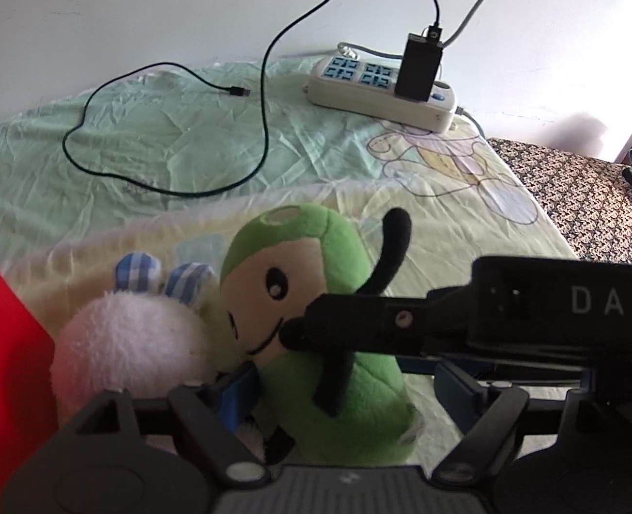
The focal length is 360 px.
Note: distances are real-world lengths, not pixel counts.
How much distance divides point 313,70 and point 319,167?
152 millimetres

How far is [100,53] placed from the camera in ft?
1.198

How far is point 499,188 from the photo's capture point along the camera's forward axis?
0.315 m

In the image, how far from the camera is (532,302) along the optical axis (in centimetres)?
6.2

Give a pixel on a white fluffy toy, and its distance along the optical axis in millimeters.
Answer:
(133,340), 118 millimeters

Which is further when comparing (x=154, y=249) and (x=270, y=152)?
(x=270, y=152)

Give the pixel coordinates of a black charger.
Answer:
(419,68)

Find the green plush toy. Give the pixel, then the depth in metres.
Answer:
(377, 409), 0.115 metres

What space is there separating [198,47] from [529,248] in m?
0.468

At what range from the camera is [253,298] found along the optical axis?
144 millimetres

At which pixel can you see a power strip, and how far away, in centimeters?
(380, 88), 35.0 centimeters

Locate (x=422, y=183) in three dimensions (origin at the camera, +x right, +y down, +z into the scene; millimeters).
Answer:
(90, -64, 295)

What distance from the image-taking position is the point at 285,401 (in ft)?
0.405

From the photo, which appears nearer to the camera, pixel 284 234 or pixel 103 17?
pixel 284 234

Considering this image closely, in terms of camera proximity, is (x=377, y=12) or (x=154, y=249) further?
(x=377, y=12)

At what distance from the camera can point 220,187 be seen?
0.275m

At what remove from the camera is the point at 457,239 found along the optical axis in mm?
262

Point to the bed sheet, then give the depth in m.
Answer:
[196,151], 0.306 m

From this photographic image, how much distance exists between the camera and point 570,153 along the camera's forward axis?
669mm

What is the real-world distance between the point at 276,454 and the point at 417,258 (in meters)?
0.169

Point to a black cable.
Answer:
(170, 192)

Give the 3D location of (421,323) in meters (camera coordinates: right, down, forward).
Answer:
(0.029, 0.018, 0.094)

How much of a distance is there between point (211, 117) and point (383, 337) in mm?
322
